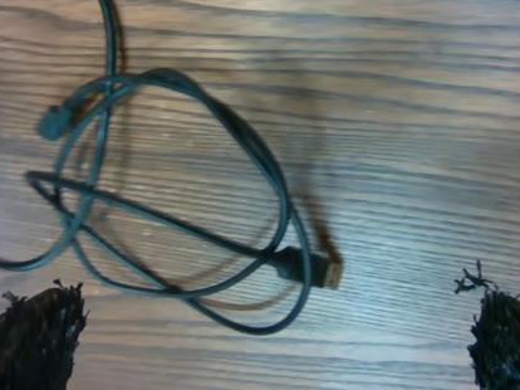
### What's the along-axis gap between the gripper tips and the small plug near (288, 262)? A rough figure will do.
9 cm.

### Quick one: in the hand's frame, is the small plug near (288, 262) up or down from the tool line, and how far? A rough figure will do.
Down: 6 cm.

